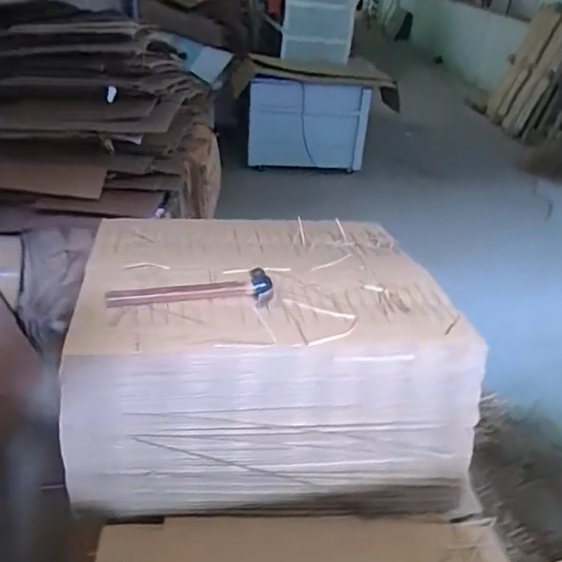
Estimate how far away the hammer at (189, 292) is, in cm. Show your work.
Edge pixels: (105, 292), (273, 288)
True span across the view ≈ 26.2 cm
Span in pixels = sqrt((273 - 105)^2 + (292 - 288)^2) = 168 px
Focal length ≈ 560 px
Distance from the camera = focal length * true span / span in pixels = 560 * 26.2 / 168 = 87.3 cm
